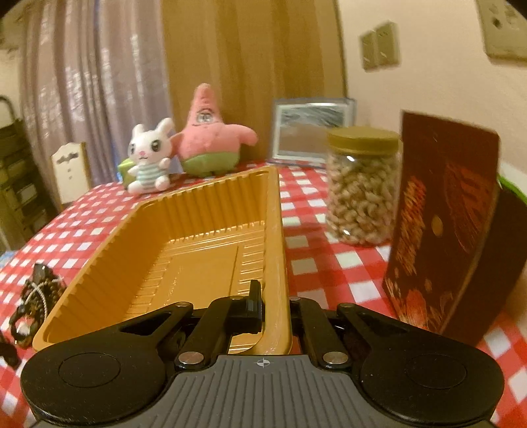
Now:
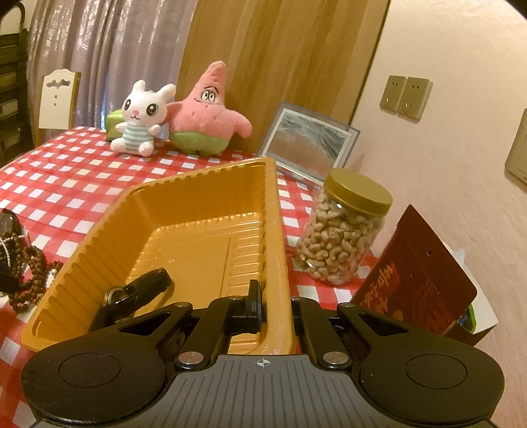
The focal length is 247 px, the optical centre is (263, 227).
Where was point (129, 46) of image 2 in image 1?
[122, 105]
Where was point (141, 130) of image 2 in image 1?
[152, 167]
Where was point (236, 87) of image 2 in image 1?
[228, 103]
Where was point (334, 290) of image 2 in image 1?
[377, 249]
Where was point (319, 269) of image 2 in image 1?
[354, 232]
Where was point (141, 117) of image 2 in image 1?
[148, 155]
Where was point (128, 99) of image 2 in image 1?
[132, 143]
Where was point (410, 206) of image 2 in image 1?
[405, 113]
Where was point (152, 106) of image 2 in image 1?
[155, 142]
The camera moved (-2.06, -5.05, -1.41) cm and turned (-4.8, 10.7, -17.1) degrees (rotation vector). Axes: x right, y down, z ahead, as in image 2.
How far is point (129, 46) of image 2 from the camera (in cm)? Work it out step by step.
Same point in image 1: (122, 105)
Lens distortion: too large to triangulate
Estimated depth: about 105.7 cm
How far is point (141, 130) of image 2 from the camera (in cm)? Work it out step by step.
Same point in image 1: (152, 167)
Lens distortion: too large to triangulate
Estimated depth: about 47.5 cm
